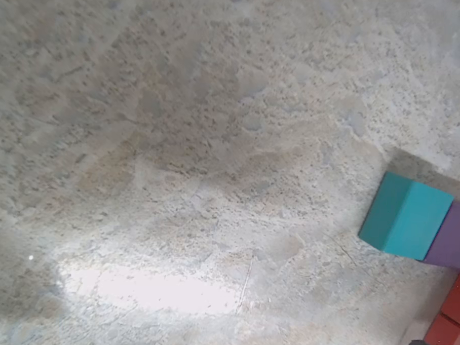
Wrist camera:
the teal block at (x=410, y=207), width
Roughly 31 mm

